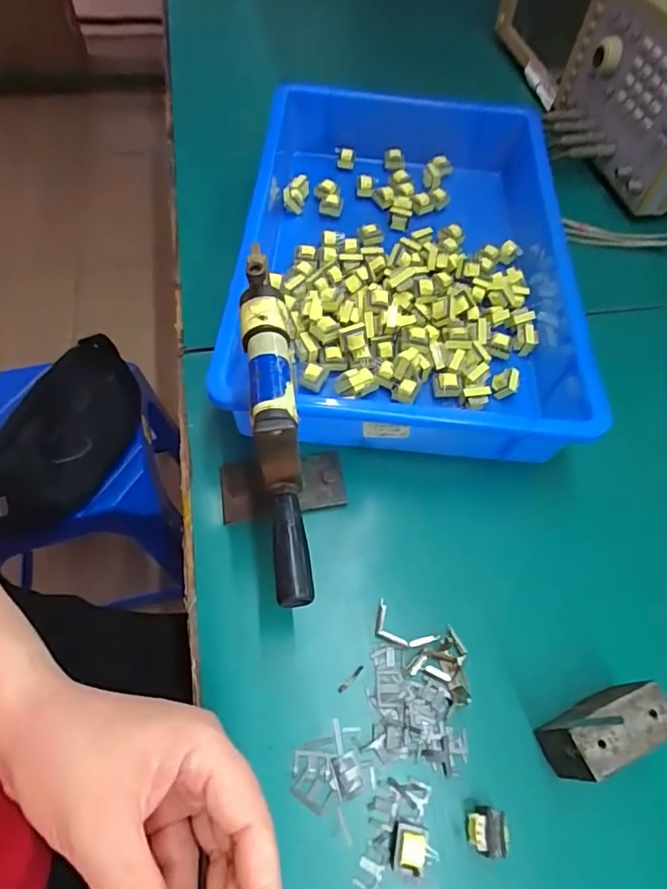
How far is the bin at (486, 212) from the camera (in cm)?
42.3
